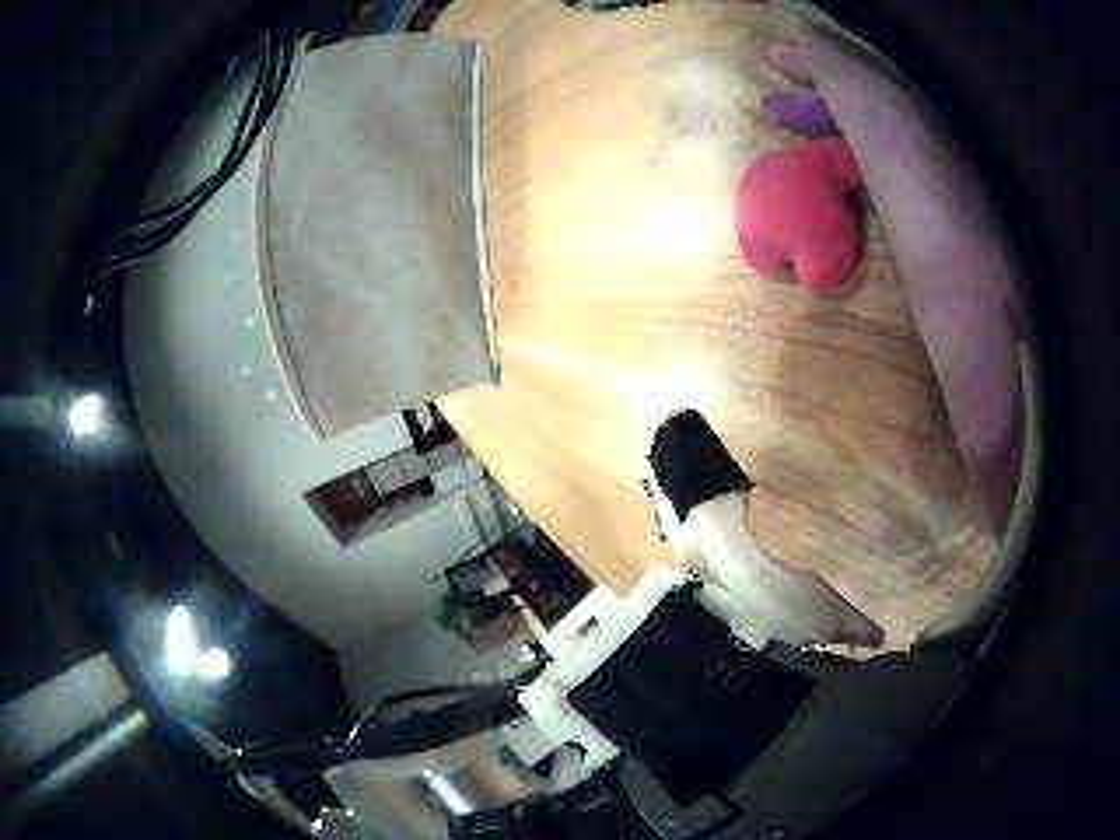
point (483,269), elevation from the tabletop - 0 mm
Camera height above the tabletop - 96 mm
